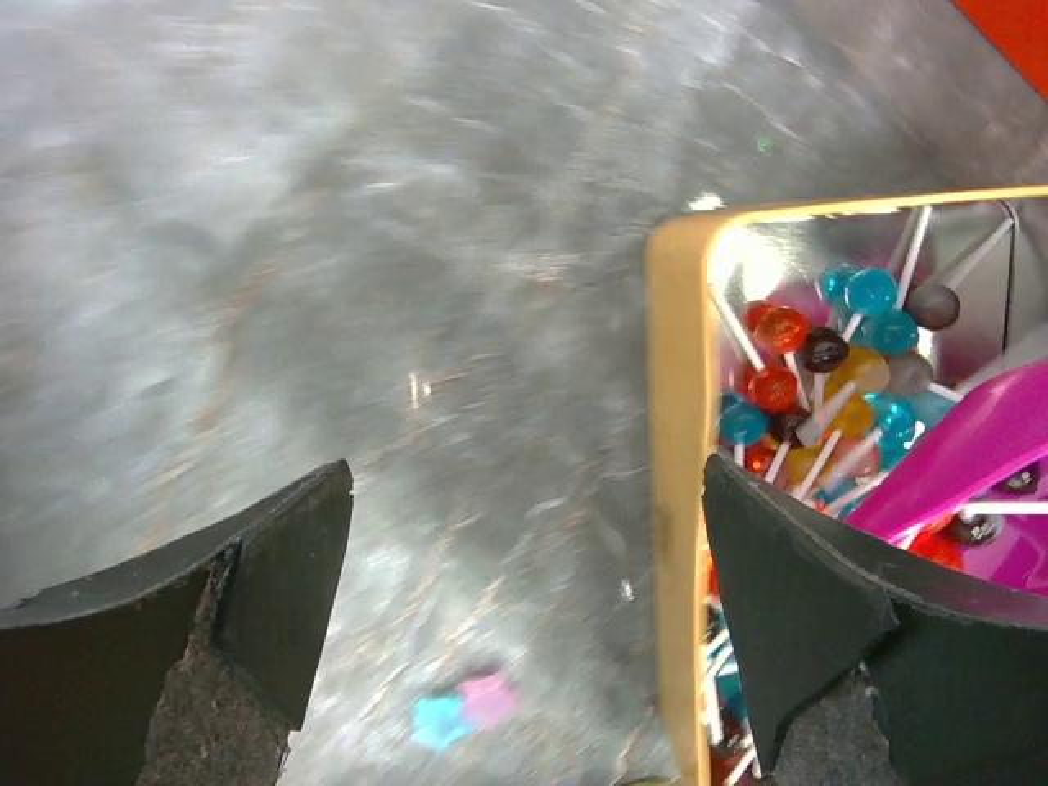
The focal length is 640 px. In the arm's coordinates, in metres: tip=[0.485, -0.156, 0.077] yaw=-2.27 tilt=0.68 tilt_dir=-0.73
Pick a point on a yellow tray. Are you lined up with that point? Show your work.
Yellow tray: at (682, 318)
Where the gripper would land if lowered straight down: (523, 418)
Gap right in the picture: about 0.043 m
Gap up in the picture: about 0.033 m
Picture right, in the arm's axes = (cos(yaw), sin(yaw)) = (cos(-2.27), sin(-2.27)) = (-0.644, -0.765)
Picture up, in the arm's axes = (-sin(yaw), cos(yaw)) = (0.765, -0.644)
Move = gap right * picture right + gap up * picture up = 0.043 * (-0.644, -0.765) + 0.033 * (0.765, -0.644) = (-0.002, -0.054) m
Goal = tip + move = (0.485, -0.156) + (-0.002, -0.054) = (0.483, -0.210) m
Length of the move = sqrt((-0.002)^2 + (-0.054)^2) = 0.054 m
Lined up (within 0.02 m)? 0.054 >= 0.02, so no
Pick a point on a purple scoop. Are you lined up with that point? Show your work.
Purple scoop: at (991, 434)
Where the gripper would land if lowered straight down: (523, 418)
Gap right in the picture: about 0.104 m
Gap up in the picture: about 0.009 m, after correcting for the viewing angle (in raw pixels, the point is below the landing spot)
Picture right, in the arm's axes = (cos(yaw), sin(yaw)) = (cos(-2.27), sin(-2.27)) = (-0.644, -0.765)
Picture up, in the arm's axes = (-sin(yaw), cos(yaw)) = (0.765, -0.644)
Move = gap right * picture right + gap up * picture up = 0.104 * (-0.644, -0.765) + 0.009 * (0.765, -0.644) = (-0.060, -0.085) m
Goal = tip + move = (0.485, -0.156) + (-0.060, -0.085) = (0.425, -0.241) m
Length of the move = sqrt((-0.060)^2 + (-0.085)^2) = 0.104 m
Lined up (within 0.02 m)? 0.104 >= 0.02, so no
